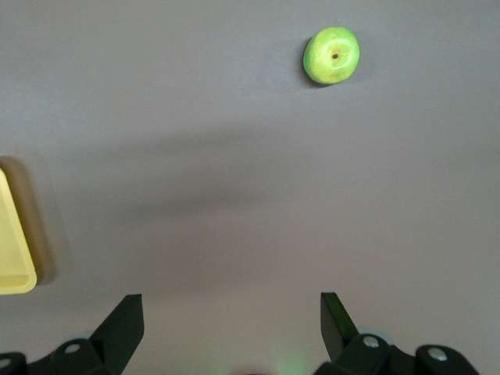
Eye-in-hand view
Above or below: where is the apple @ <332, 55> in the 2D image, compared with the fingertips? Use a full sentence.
In the 2D image, the apple @ <332, 55> is above the fingertips.

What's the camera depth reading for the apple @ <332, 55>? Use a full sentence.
The z-distance from the camera to the apple @ <332, 55> is 434 millimeters.

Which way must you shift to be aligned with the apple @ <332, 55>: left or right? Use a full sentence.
The lateral correction needed for the apple @ <332, 55> is to the right.

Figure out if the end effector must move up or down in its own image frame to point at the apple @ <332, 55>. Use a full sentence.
For the jaws to point directly at the apple @ <332, 55>, the camera frame direction is up.

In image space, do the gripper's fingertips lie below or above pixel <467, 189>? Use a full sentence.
The gripper's fingertips appear below pixel <467, 189> in the image.

